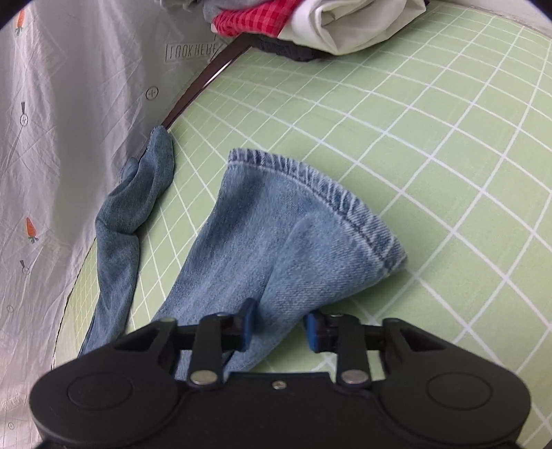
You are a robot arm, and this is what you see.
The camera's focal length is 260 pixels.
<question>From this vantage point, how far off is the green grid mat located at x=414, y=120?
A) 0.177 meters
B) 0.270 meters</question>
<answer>A)</answer>
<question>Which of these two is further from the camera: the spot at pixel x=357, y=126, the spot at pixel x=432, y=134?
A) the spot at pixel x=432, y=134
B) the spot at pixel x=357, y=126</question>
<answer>B)</answer>
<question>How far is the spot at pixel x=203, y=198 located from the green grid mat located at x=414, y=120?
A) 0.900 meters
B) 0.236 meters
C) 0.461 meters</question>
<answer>B)</answer>
